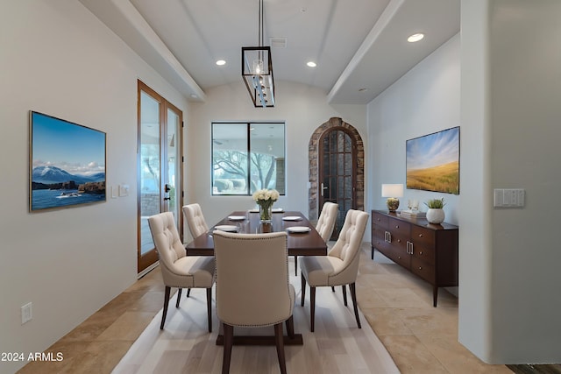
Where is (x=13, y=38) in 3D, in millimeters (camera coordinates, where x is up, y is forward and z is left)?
(962, 1868, 1733)

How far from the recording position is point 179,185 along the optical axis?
5.27 m

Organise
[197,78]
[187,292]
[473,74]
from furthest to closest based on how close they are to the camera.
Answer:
1. [197,78]
2. [187,292]
3. [473,74]

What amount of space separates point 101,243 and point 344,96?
4.45 m

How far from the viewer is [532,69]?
192cm

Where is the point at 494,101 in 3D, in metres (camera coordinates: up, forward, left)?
(0.57, 1.90, -1.42)

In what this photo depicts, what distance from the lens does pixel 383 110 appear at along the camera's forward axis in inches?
198

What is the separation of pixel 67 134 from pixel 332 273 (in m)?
2.45

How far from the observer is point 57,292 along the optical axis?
2.25 meters

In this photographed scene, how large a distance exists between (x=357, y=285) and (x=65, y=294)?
2.90 metres

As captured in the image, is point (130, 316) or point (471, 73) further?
point (130, 316)

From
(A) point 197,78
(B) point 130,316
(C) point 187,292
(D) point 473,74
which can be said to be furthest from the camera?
(A) point 197,78

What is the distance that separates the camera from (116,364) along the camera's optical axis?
6.41ft

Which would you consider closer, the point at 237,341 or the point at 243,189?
the point at 237,341

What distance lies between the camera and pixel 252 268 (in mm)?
1687

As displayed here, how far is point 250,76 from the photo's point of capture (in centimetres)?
289

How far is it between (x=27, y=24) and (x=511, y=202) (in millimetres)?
3498

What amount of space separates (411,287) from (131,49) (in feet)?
14.2

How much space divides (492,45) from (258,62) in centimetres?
188

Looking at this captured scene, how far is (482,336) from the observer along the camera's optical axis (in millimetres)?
1957

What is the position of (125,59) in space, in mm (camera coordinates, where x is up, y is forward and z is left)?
(1468, 3301, 1775)

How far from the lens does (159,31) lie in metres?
3.53

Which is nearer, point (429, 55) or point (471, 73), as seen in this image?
point (471, 73)
